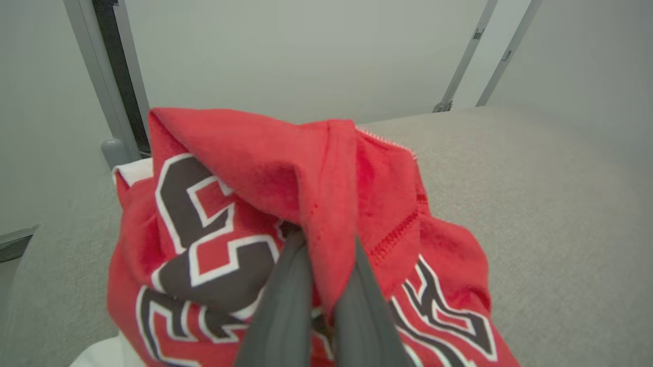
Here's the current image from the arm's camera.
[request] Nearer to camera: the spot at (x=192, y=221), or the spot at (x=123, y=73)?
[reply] the spot at (x=192, y=221)
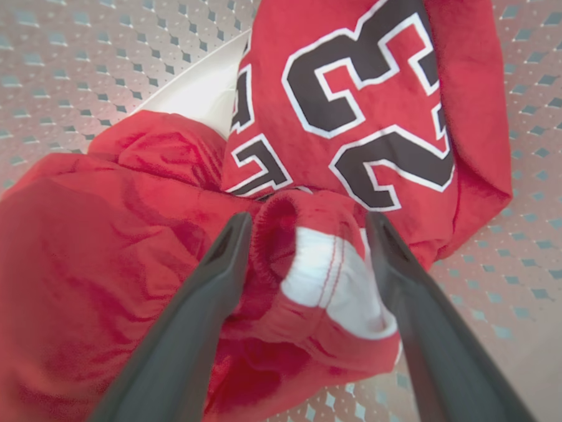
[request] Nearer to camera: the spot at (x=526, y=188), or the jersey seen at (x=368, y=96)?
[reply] the jersey seen at (x=368, y=96)
